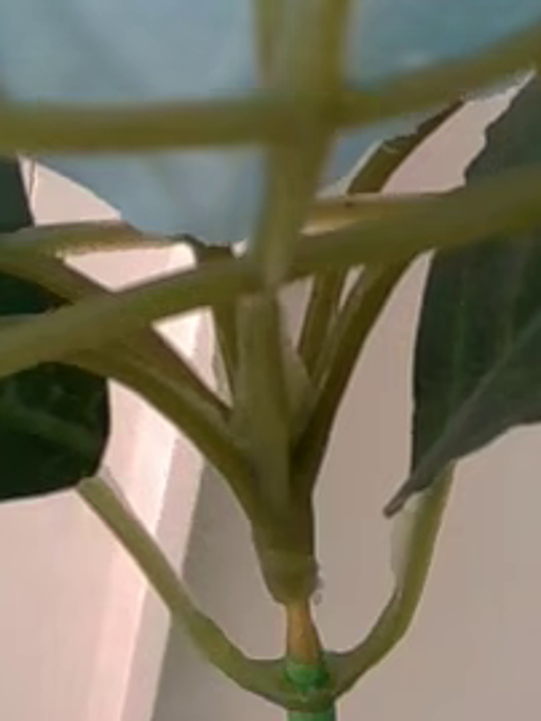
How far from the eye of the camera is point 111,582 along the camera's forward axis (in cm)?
39.1

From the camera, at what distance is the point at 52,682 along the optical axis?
39.9 cm

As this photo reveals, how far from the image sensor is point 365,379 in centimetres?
39.3

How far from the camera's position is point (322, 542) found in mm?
412

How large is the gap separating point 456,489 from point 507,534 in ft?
0.108

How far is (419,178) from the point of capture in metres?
0.370

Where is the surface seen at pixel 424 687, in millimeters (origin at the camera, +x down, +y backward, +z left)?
(135, -447, -64)

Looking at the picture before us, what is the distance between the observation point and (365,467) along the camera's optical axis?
407 millimetres

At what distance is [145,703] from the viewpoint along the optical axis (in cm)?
37.5

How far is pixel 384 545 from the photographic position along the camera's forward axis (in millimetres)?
420

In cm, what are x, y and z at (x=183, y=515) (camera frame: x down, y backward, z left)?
(5.1, -35.8, 2.9)

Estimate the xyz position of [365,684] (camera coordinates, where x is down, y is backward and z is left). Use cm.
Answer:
(13.1, -43.9, -3.9)

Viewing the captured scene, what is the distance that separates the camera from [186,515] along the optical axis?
1.179 ft
